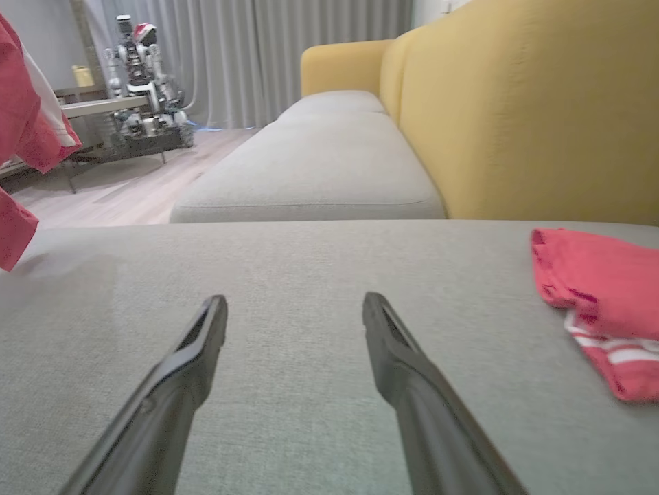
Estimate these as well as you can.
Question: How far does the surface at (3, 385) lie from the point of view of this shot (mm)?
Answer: 219 mm.

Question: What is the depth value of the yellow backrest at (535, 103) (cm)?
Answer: 50.1 cm.

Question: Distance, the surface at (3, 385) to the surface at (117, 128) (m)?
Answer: 3.011 m.

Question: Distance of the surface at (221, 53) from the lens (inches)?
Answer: 128.7 in.

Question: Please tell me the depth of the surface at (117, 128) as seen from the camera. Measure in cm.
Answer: 260.0 cm.

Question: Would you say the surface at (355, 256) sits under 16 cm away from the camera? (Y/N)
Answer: N.

